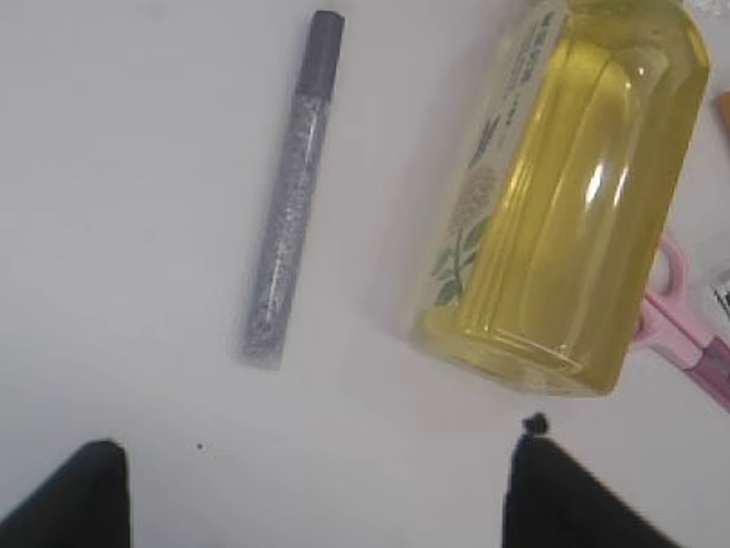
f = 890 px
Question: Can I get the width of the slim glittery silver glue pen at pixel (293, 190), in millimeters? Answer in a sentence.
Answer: Side to side, the width of the slim glittery silver glue pen at pixel (293, 190) is about 15 millimeters.

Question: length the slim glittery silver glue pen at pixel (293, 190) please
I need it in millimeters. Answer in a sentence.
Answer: At its longest, the slim glittery silver glue pen at pixel (293, 190) measures roughly 128 millimeters.

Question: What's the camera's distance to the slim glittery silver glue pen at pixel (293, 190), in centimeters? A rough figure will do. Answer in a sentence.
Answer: The distance between the lens and the slim glittery silver glue pen at pixel (293, 190) is 31 centimeters.

